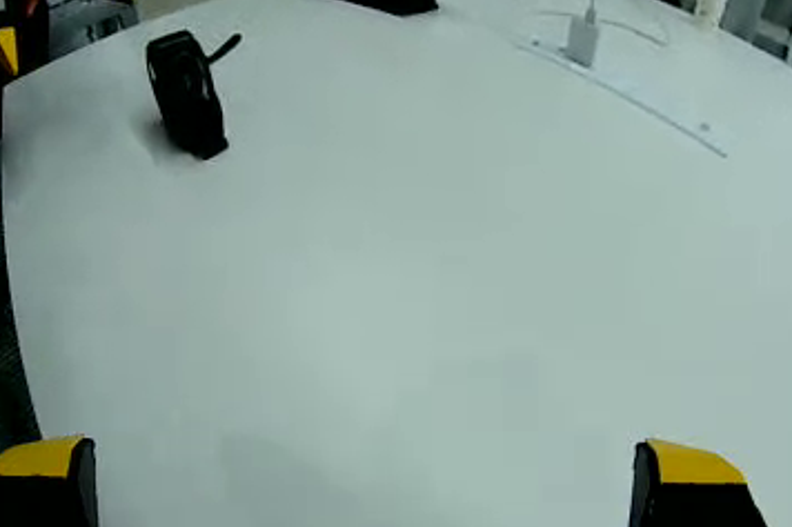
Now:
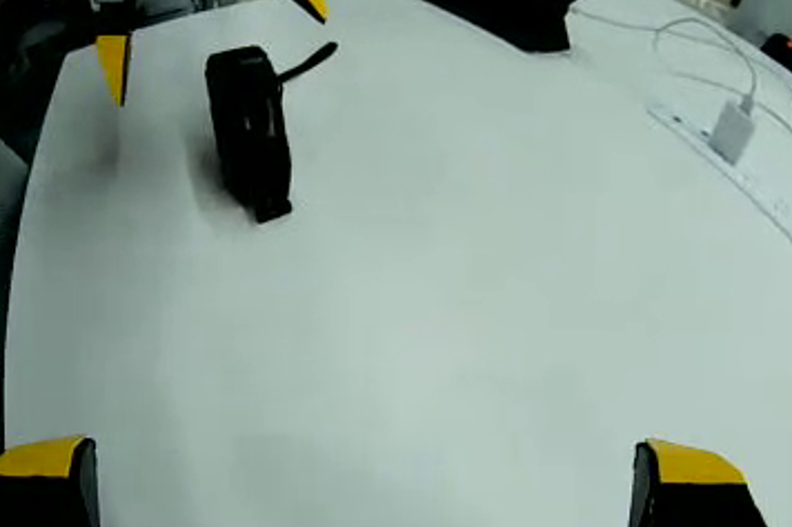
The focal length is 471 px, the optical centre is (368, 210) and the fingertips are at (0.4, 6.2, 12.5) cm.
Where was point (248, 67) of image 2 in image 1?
[181, 43]
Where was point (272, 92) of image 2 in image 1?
[202, 61]
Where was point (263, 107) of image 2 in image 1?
[197, 69]
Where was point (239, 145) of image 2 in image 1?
[178, 107]
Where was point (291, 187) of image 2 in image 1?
[224, 134]
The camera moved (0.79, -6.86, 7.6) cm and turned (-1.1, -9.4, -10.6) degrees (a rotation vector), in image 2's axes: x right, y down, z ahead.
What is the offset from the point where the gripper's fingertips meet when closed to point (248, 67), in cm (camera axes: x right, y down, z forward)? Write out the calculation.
Match in image 1: (181, 43)
Lens distortion: too large to triangulate
Depth by eye ≈ 27.1 cm
Right of the camera ≈ -7.3 cm
Down from the camera ≈ -8.7 cm
Offset = (right, down, depth) - fingertips = (-7.3, -8.7, 27.1) - (0.4, 6.2, 12.5) = (-7.7, -14.9, 14.6) cm
Between the fingers? no
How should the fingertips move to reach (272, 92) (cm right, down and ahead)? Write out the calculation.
Match in image 1: (202, 61)
Lens distortion: too large to triangulate
Depth by eye ≈ 27.7 cm
Right of the camera ≈ -5.8 cm
Down from the camera ≈ -7.2 cm
Offset = (right, down, depth) - fingertips = (-5.8, -7.2, 27.7) - (0.4, 6.2, 12.5) = (-6.2, -13.4, 15.2) cm
Between the fingers? no
